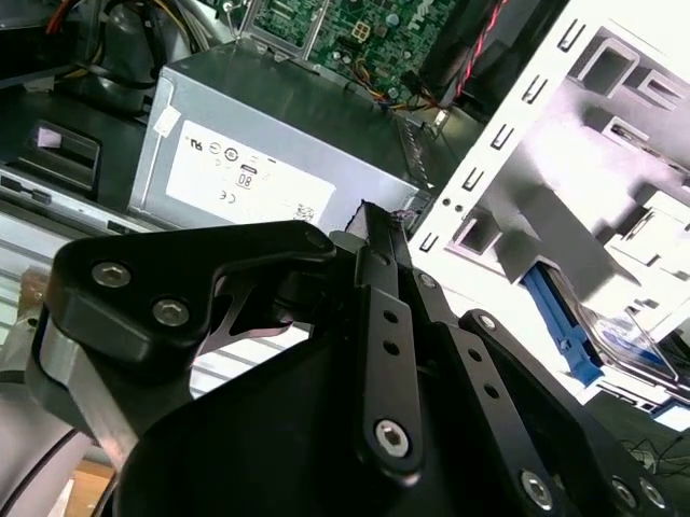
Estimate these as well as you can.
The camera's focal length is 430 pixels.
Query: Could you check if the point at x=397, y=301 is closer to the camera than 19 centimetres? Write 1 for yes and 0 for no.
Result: 1
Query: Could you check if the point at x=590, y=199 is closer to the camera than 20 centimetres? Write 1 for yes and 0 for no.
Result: 0
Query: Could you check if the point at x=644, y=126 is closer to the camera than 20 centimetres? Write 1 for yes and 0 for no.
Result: 0
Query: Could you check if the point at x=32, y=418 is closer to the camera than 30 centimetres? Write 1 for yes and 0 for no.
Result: 0
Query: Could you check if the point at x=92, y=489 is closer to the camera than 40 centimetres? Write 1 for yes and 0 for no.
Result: 0
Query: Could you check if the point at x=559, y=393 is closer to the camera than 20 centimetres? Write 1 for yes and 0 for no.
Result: 1
